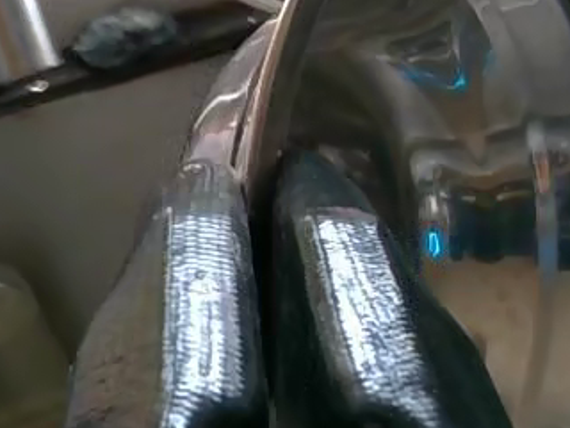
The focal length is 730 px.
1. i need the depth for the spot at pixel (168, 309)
6.3 centimetres from the camera.
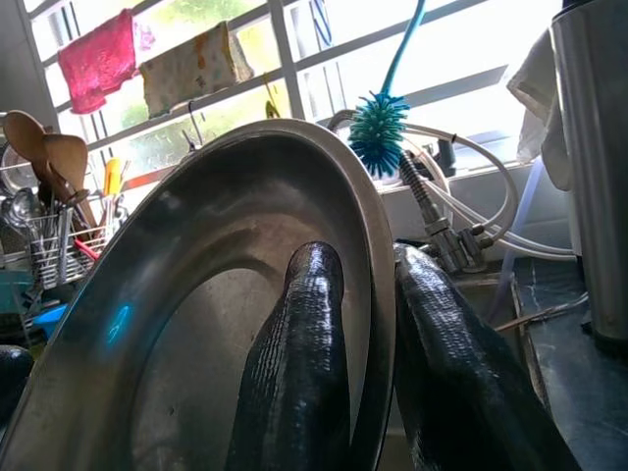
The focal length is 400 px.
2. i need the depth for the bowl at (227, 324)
17.2 centimetres from the camera.
